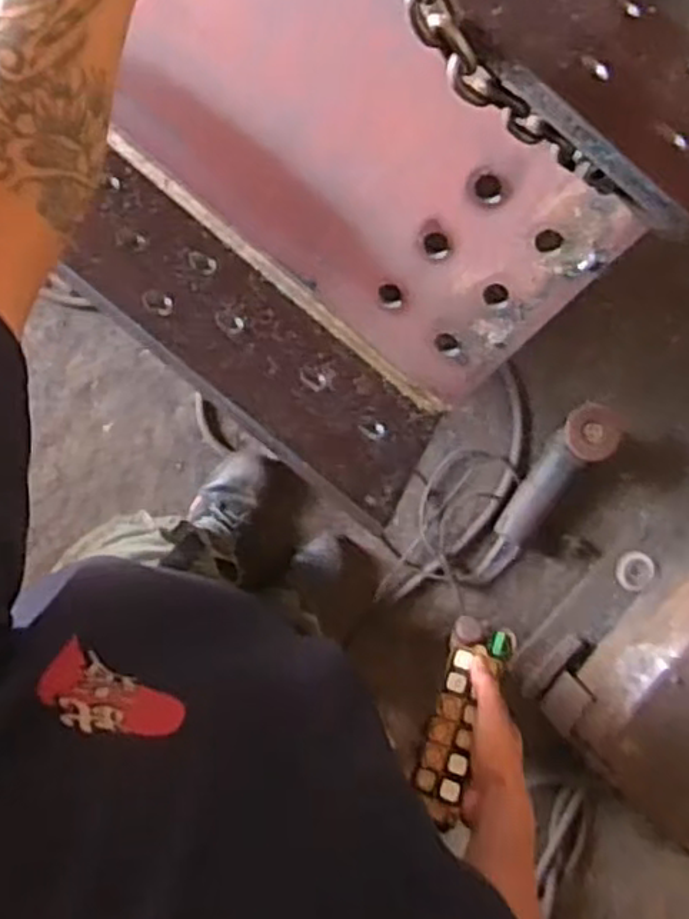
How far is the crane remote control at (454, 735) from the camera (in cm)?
79.5
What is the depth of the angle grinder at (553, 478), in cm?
152.5
